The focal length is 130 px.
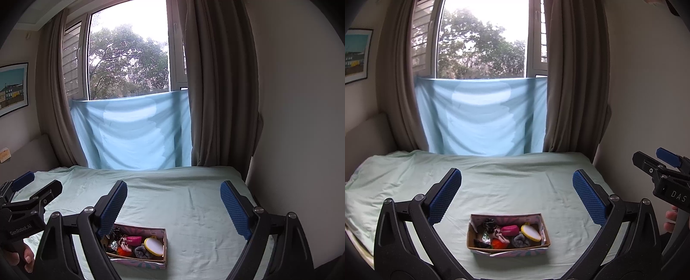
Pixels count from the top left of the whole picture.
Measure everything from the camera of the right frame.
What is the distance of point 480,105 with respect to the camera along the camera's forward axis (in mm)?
1095

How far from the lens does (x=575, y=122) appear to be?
105.7 cm

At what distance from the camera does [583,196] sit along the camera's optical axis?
9.2cm

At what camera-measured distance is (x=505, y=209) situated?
619mm

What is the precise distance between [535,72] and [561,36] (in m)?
0.405

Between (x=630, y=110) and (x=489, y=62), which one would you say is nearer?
(x=630, y=110)

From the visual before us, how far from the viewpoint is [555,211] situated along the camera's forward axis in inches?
23.67

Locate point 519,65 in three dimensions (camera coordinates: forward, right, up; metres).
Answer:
(1.045, 0.020, 0.586)

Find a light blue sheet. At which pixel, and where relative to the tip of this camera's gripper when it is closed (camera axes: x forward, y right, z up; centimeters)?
(483, 116), offset (100.2, -30.0, 18.0)

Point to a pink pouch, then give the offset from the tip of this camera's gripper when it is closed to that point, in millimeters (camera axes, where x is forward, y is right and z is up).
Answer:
(510, 230), offset (299, -30, -355)

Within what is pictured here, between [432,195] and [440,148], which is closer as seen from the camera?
[432,195]

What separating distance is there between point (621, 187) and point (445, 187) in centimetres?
113.7

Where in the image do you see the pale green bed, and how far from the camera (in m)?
(506,183), 0.805 m

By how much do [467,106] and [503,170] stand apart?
0.621 meters

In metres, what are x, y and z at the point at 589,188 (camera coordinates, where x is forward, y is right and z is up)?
(0.084, 0.055, -0.042)

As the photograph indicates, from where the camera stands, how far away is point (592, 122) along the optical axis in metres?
1.047

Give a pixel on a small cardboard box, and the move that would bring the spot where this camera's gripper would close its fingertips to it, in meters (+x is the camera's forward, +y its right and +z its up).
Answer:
[545, 233], offset (0.288, 0.114, -0.378)

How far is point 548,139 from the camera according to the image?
42.04 inches

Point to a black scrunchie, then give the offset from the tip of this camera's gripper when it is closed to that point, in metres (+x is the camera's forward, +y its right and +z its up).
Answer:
[488,223], offset (0.310, -0.115, -0.330)

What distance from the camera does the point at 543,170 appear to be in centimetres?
91.2

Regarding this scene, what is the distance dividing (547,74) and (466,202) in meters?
0.994

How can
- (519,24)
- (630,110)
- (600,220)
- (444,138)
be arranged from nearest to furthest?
1. (600,220)
2. (630,110)
3. (519,24)
4. (444,138)
